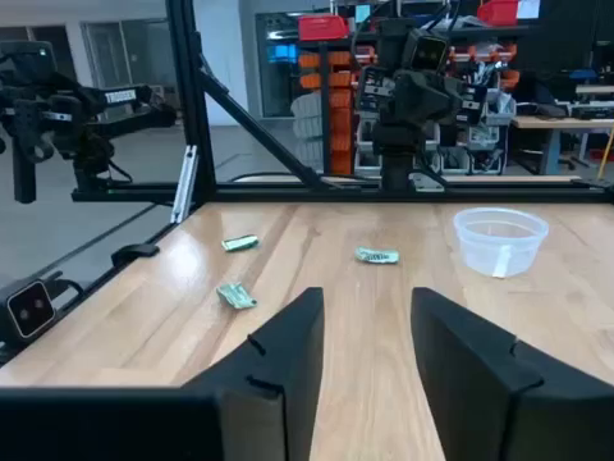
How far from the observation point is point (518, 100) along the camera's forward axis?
8.019 ft

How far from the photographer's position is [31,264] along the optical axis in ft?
8.661

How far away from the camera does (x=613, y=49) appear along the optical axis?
143.34 inches

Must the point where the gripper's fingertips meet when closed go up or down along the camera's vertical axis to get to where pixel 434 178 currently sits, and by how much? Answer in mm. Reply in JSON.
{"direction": "up", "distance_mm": 114}

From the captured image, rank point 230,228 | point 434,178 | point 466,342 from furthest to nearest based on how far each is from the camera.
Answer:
point 434,178
point 230,228
point 466,342

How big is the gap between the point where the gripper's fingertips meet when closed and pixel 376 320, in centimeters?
30.3

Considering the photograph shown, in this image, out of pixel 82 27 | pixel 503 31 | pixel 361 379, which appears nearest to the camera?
pixel 361 379

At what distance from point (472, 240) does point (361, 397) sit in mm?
242

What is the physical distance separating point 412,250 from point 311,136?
242.4 cm

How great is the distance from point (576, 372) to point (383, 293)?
0.387 metres

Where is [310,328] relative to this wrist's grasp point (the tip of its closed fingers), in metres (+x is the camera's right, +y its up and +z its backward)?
(-0.015, 0.000, 0.028)

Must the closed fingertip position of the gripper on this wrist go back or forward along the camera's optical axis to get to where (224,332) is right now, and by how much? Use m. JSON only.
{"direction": "forward", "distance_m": 0.287}

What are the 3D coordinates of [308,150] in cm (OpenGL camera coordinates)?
(1.7, 56.0, -291.8)

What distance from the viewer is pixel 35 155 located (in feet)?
2.284

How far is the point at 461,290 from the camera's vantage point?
1.453 ft

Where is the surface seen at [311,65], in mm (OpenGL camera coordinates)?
(31, 1036, -2616)

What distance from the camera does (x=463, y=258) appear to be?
510 mm

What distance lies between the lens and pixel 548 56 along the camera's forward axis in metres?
3.617

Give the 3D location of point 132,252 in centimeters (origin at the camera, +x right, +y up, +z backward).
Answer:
(-23.7, -3.1, -57.6)

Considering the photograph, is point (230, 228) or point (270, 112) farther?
point (270, 112)

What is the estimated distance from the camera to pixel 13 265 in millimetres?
2631

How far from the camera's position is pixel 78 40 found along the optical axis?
481.8 cm

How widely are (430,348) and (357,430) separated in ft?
0.723

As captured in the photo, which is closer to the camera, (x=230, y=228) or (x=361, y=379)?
(x=361, y=379)

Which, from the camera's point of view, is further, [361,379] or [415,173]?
[415,173]

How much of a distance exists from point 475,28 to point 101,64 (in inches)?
174.52

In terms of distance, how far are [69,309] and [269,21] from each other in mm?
5105
